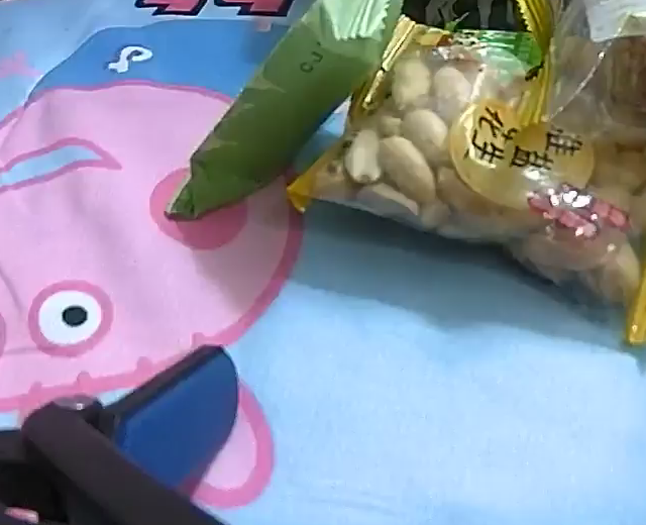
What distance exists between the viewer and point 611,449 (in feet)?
0.45

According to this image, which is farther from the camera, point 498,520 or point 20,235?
point 20,235

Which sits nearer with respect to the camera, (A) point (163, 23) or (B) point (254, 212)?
(B) point (254, 212)

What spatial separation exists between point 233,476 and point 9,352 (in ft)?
0.23

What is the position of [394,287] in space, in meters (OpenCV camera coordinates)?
(0.017, 0.006, 0.176)

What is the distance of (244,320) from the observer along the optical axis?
0.575ft

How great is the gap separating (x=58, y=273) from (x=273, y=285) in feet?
0.20

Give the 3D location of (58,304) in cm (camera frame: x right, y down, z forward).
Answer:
(-6.9, 1.2, 18.6)

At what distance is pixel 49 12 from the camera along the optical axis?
0.33 m

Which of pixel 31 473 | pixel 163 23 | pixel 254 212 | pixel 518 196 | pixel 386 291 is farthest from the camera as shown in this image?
pixel 163 23

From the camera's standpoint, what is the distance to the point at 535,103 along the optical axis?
0.528ft

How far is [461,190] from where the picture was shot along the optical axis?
0.516 feet

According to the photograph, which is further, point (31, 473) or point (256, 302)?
point (256, 302)

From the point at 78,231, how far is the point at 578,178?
136 mm

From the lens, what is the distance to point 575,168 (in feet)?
0.51

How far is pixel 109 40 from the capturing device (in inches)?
11.70

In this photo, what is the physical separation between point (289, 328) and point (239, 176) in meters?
0.05

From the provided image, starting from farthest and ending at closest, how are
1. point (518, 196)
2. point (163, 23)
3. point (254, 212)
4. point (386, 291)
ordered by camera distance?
point (163, 23), point (254, 212), point (386, 291), point (518, 196)

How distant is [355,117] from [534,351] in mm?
69

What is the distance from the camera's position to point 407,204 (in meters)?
0.17

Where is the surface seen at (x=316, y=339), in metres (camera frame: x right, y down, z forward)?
(-0.002, 0.017, 0.168)

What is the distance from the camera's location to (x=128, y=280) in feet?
0.62

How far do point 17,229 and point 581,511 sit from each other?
170mm
